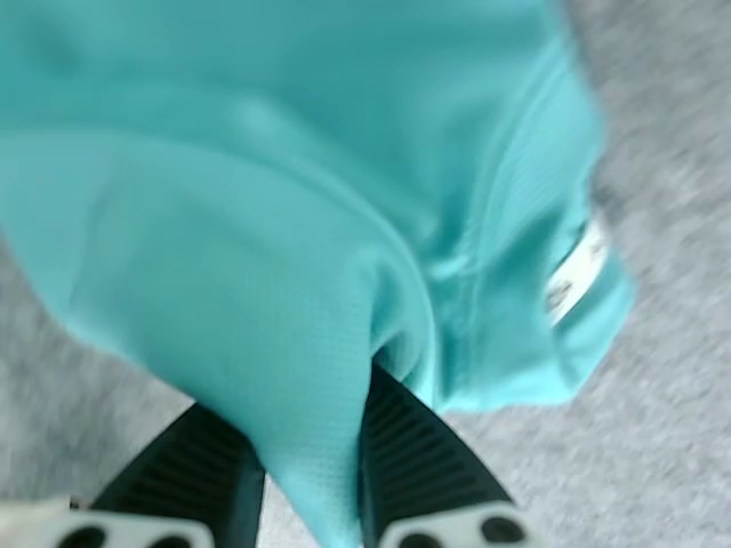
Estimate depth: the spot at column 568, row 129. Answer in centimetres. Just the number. 13.7
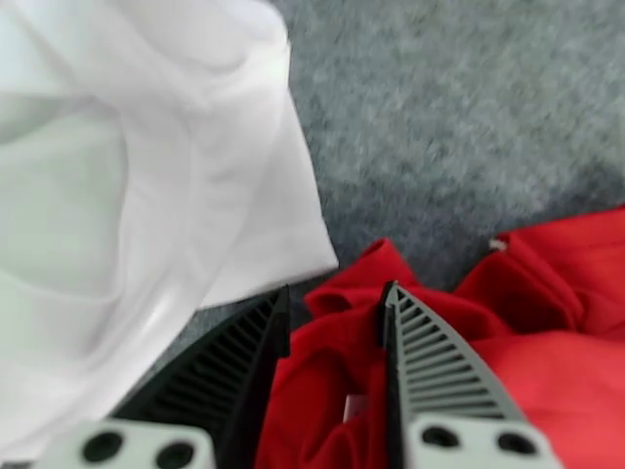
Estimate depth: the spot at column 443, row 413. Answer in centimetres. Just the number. 7.9
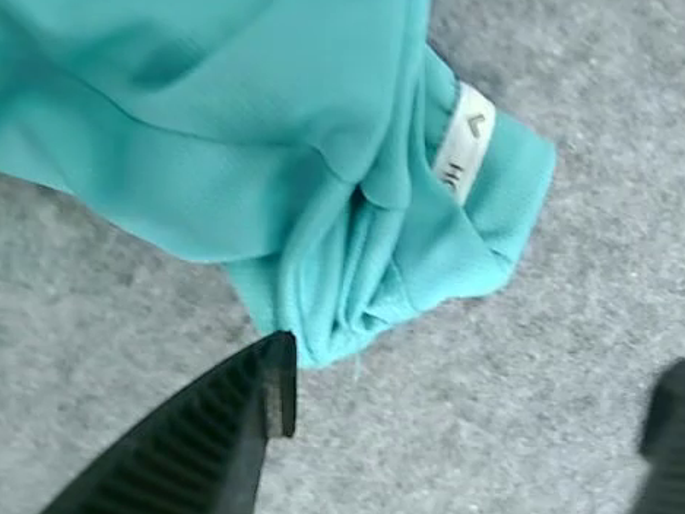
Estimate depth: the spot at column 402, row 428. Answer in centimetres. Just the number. 19.4
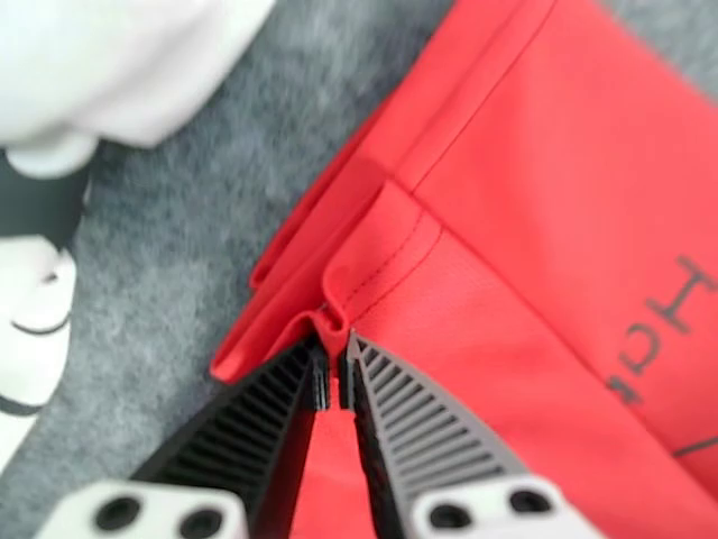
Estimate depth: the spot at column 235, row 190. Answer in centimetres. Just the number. 13.2
